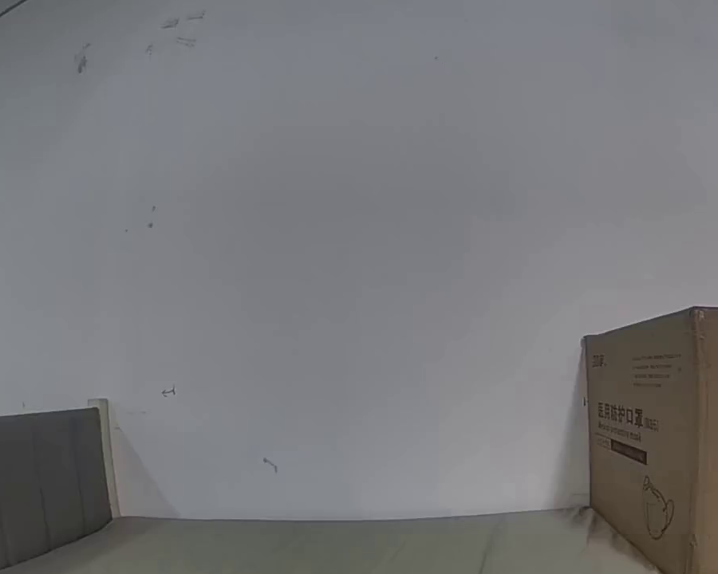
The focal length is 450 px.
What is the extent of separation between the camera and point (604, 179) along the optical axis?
1.256 m

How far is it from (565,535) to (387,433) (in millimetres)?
554

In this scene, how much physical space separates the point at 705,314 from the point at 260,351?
1129mm

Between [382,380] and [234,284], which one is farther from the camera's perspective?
[234,284]

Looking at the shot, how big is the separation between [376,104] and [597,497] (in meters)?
1.367

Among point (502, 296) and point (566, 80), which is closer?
point (502, 296)

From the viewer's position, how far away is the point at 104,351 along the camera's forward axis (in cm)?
141.1

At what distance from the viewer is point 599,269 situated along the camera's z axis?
1.203m

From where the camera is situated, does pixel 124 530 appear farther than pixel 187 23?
No

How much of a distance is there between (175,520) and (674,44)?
7.881 feet

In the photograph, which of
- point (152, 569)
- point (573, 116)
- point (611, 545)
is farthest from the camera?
point (573, 116)

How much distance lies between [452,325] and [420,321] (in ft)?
0.296

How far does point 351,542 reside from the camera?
0.963m

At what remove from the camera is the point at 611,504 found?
0.890 meters

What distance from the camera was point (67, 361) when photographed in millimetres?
1430

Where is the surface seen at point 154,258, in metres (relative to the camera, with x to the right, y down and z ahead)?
(-0.679, -0.115, 1.442)

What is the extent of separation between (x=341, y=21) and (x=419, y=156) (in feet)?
2.159

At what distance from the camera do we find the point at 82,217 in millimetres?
1537

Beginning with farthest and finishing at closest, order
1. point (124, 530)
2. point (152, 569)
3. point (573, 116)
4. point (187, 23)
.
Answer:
point (187, 23)
point (573, 116)
point (124, 530)
point (152, 569)

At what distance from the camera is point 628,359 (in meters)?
0.858

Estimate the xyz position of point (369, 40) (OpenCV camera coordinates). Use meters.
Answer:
(-0.003, -0.874, 1.489)

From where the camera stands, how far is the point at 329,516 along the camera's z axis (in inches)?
46.68

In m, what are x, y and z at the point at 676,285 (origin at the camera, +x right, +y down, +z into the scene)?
(0.948, -0.043, 1.151)
